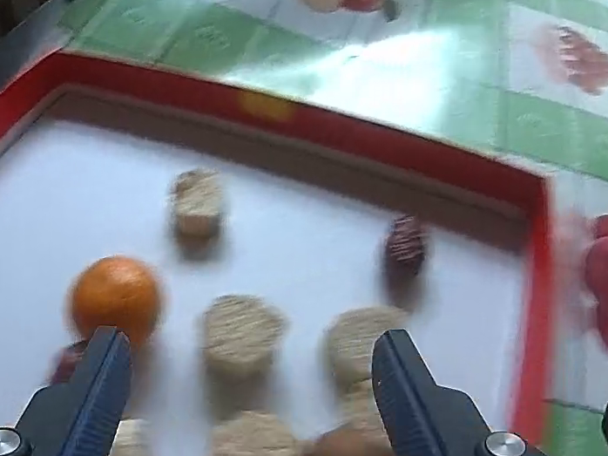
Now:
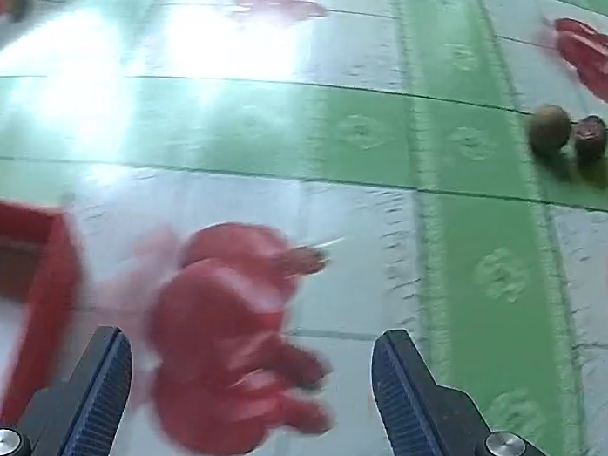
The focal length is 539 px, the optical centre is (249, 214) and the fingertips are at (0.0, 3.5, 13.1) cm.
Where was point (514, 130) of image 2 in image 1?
out of view
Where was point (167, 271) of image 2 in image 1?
[585, 240]
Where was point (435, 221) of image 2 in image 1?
out of view
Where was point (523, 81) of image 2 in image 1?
out of view
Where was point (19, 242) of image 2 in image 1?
[487, 198]
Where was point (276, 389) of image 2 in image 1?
out of view
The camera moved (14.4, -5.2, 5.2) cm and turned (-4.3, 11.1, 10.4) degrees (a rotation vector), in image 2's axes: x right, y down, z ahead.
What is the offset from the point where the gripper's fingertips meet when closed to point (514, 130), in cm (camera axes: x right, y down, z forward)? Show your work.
Same point in image 1: out of view, so can't triangulate
Depth ≈ 24.2 cm
Right of the camera ≈ 13.1 cm
Down from the camera ≈ -4.2 cm
From the fingertips = (right, down, depth) − fingertips = (13.1, -4.2, 24.2) − (0.0, 3.5, 13.1) = (13.1, -7.7, 11.1) cm
If I closed now, would that point be between the fingertips? no
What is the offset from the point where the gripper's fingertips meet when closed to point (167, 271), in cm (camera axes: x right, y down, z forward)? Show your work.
Same point in image 1: (585, 240)
Lens distortion: too large to triangulate
Depth ≈ 19.6 cm
Right of the camera = (x − centre x) × depth / focal length = (167 − 249) × 19.6 / 539 = -3.0 cm
Down from the camera = (y − centre y) × depth / focal length = (271 − 214) × 19.6 / 539 = 2.1 cm
From the fingertips = (right, down, depth) − fingertips = (-3.0, 2.1, 19.6) − (0.0, 3.5, 13.1) = (-3.0, -1.4, 6.5) cm
If I closed now, would that point be between the fingertips? no
